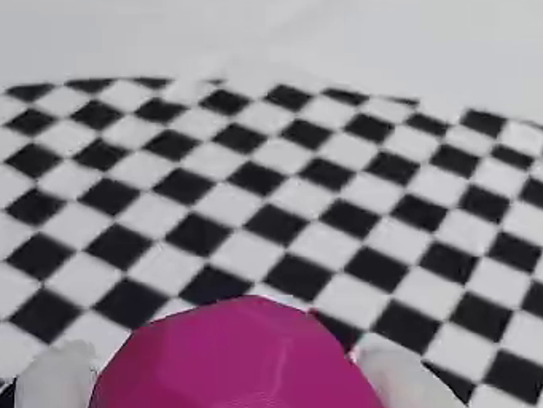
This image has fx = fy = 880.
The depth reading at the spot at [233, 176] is 13 inches.
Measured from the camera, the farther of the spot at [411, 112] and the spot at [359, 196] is the spot at [411, 112].
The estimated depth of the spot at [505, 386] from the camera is 10 inches.
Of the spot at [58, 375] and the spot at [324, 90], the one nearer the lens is the spot at [58, 375].
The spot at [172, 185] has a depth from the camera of 13 inches.
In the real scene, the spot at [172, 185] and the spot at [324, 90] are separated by 4 inches, point to point.
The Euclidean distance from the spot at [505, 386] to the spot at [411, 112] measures 6 inches.
